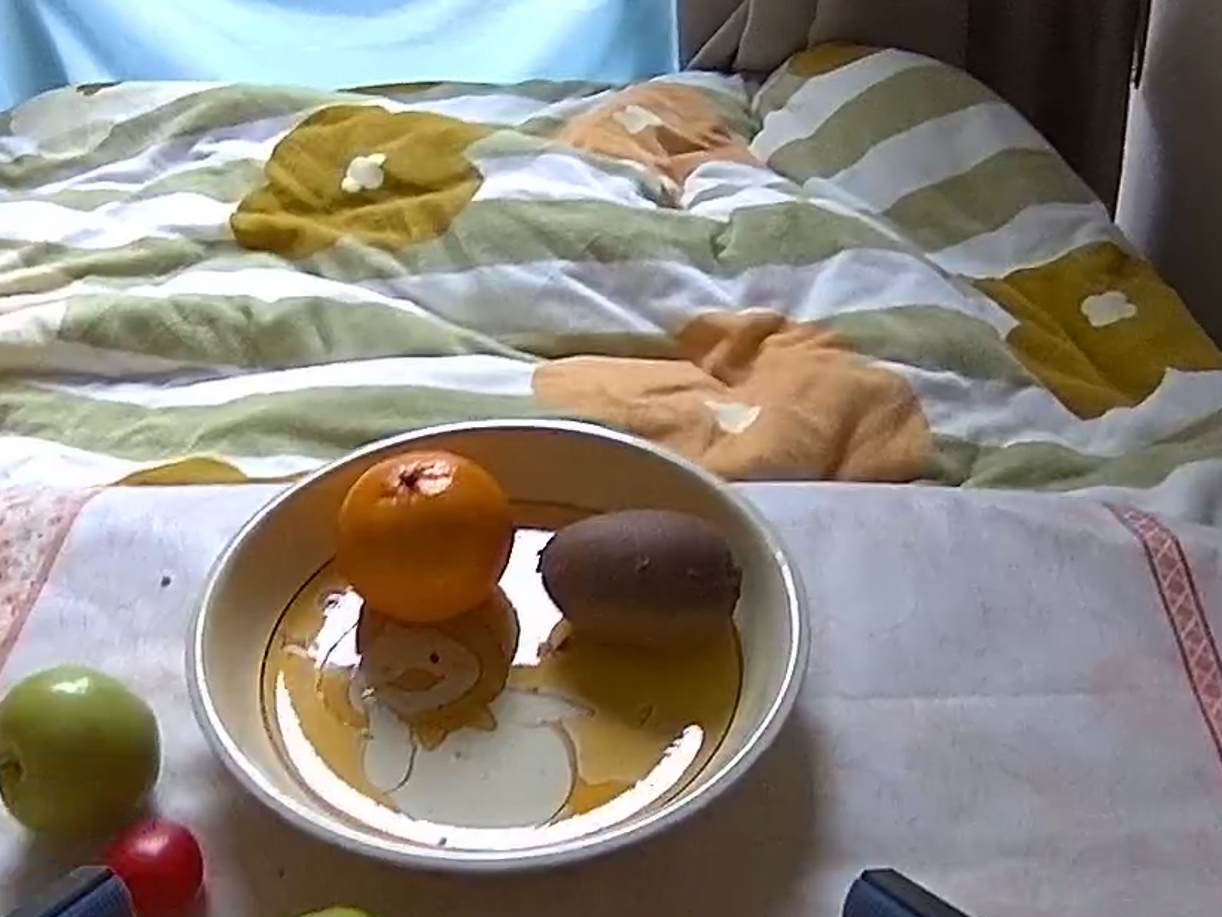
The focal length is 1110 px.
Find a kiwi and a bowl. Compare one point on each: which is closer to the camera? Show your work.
Kiwi: at (649, 578), depth: about 35.0 cm
Bowl: at (582, 469), depth: about 41.7 cm
Depths: 35.0 < 41.7
Closer to the camera: kiwi
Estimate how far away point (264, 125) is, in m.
1.101
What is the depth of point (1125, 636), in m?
0.365
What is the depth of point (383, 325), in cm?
86.6
